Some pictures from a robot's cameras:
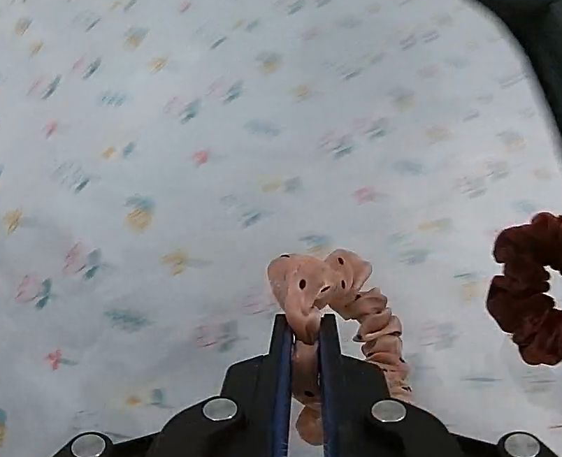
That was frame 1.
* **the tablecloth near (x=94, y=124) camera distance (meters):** 0.235
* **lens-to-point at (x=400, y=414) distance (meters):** 0.073
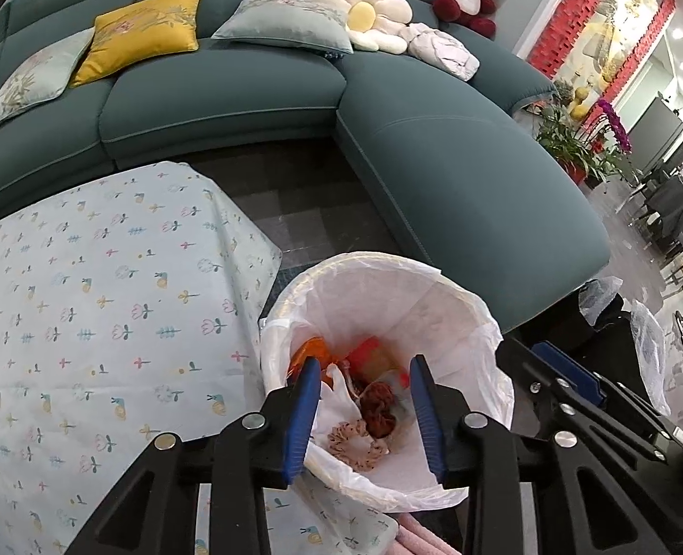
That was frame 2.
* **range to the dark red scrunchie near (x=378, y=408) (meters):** 0.344
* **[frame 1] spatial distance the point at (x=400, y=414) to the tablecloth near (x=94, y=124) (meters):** 0.231
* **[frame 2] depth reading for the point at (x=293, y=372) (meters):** 0.394
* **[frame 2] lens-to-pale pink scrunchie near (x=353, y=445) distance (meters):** 0.334
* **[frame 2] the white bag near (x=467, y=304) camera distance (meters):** 0.318
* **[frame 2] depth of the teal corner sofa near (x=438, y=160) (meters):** 0.582
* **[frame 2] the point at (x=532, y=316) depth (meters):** 0.532
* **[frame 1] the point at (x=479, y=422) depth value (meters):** 0.206
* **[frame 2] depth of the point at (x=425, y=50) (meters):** 0.998
